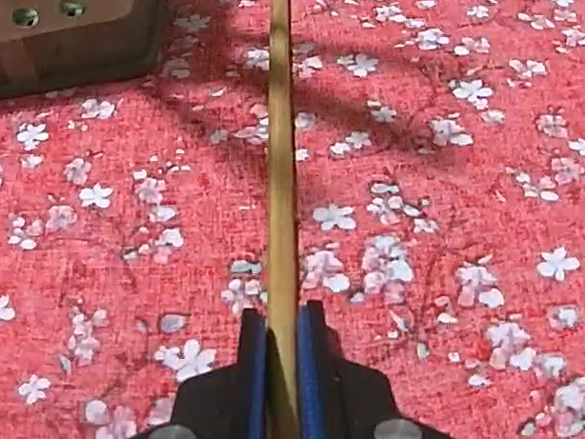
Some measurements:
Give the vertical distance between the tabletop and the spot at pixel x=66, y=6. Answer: roughly 3.0cm
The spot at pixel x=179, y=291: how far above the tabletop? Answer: roughly 0.0cm
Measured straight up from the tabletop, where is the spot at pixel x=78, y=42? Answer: roughly 1.7cm
